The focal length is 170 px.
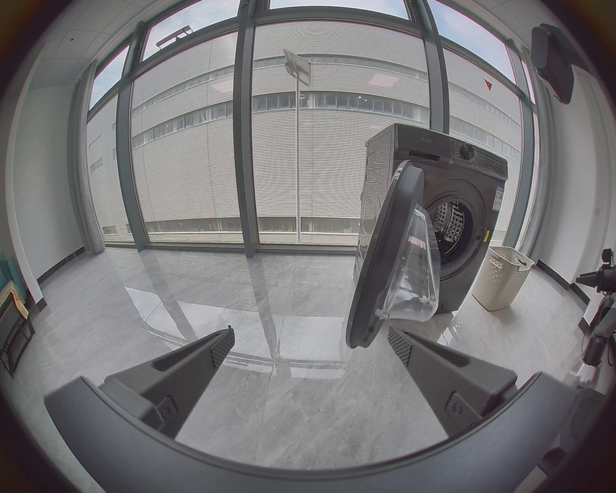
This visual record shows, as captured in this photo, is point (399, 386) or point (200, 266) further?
point (200, 266)

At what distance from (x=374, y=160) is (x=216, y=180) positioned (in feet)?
3.91

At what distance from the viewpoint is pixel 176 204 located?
4.259 feet

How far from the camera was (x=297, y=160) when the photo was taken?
3.786ft

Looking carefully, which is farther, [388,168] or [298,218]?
[298,218]

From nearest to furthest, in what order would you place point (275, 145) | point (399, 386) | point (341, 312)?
point (399, 386) < point (341, 312) < point (275, 145)

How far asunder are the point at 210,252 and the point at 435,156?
1.70 m

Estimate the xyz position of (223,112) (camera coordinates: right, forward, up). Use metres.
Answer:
(-0.637, 0.969, 1.012)

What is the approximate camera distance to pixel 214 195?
1.26m

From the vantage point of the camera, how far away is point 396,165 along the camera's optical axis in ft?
1.53

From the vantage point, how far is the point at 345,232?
54.12 inches

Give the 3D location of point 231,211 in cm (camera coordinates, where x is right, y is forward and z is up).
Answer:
(-64.1, 132.0, 28.6)

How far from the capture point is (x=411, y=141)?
417 mm

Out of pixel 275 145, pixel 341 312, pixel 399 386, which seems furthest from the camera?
pixel 275 145

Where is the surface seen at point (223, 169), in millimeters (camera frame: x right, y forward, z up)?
(-670, 1162, 607)

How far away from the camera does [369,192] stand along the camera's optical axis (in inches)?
29.07

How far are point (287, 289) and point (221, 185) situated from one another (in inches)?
38.74

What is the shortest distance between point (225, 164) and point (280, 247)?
2.670 feet

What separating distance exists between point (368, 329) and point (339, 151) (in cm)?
120.4

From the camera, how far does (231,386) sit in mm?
451

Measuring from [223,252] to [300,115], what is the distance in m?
1.30

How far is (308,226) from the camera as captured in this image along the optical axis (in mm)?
1373

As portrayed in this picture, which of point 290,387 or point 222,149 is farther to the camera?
point 222,149
